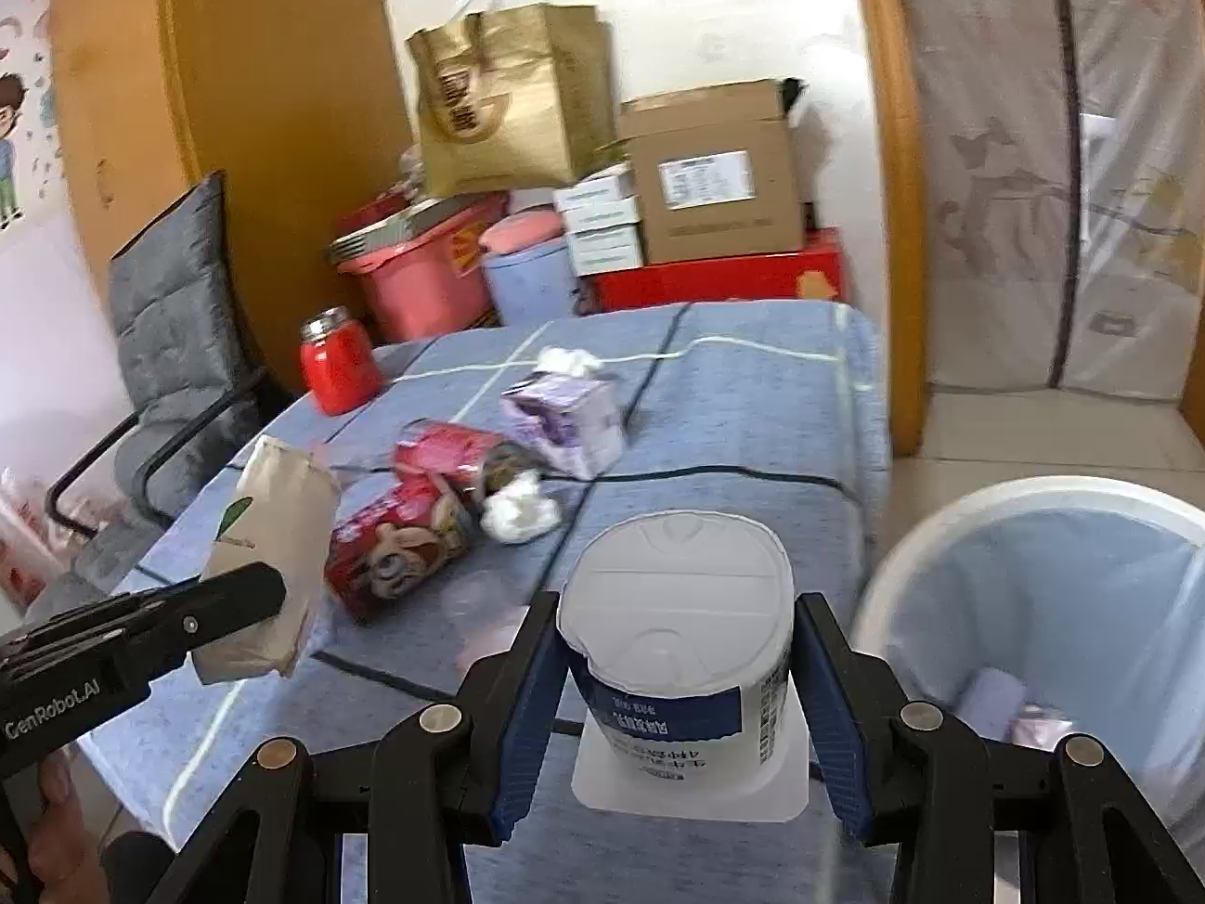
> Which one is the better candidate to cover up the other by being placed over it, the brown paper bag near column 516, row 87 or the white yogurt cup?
the brown paper bag
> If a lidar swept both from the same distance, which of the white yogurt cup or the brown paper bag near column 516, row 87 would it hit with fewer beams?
the white yogurt cup
